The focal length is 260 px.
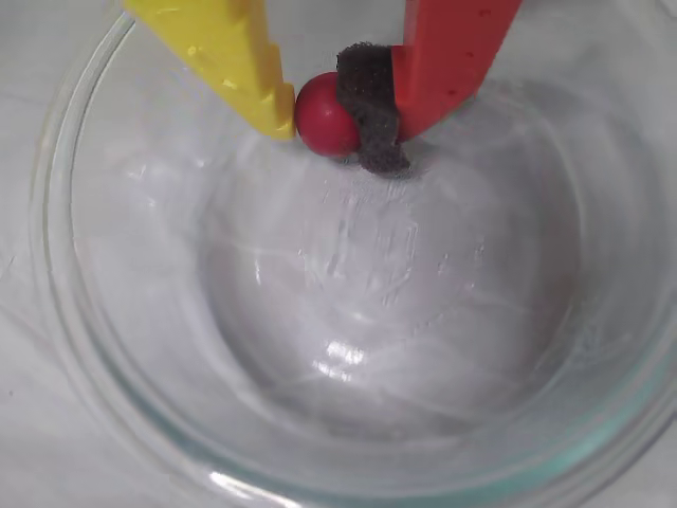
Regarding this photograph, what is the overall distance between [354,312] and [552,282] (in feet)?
0.26

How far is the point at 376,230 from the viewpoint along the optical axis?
10.5 cm

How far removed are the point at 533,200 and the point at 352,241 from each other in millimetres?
75

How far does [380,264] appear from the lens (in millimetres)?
106

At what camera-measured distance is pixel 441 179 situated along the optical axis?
105mm

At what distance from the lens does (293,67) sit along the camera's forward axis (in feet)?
0.33

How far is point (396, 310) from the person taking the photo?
0.11 metres

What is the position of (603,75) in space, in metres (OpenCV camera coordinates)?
(0.102, -0.067, 0.094)

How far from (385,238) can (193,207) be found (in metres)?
0.08

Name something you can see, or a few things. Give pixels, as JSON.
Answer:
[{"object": "clear glass dish", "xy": [95, 350]}, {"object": "dark red pill", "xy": [324, 114]}]

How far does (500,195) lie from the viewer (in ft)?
0.34

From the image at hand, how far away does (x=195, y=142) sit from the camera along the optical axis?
111mm

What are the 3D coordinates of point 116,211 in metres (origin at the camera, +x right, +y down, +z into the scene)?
(-0.093, -0.019, 0.113)

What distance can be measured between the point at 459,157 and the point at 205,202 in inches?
4.25

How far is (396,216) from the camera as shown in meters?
0.10
